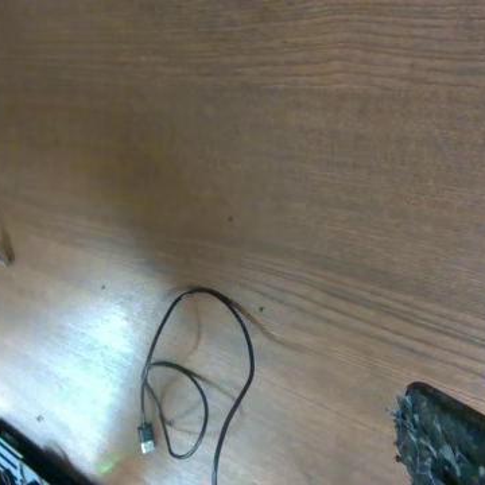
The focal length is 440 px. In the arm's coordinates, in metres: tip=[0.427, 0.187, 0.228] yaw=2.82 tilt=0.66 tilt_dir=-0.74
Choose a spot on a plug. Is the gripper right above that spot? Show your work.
Plug: pixel (146, 430)
Spot straight below the gripper: (405, 243)
Offset right in the picture ≈ -0.232 m
Offset up in the picture ≈ -0.225 m
Picture right, in the arm's axes = (cos(yaw), sin(yaw)) = (cos(2.82), sin(2.82)) = (-0.949, 0.316)
Picture up, in the arm's axes = (-sin(yaw), cos(yaw)) = (-0.316, -0.949)
Move = offset right × picture right + offset up × picture up = -0.232 × (-0.949, 0.316) + (-0.225) × (-0.316, -0.949) = (0.291, 0.140) m
New position = tip + move = (0.427, 0.187) + (0.291, 0.140) = (0.718, 0.327) m
Length of the move = √(0.291² + 0.140²) = 0.323 m
Lined up (within 0.02 m)? 0.323 ≥ 0.02, so no
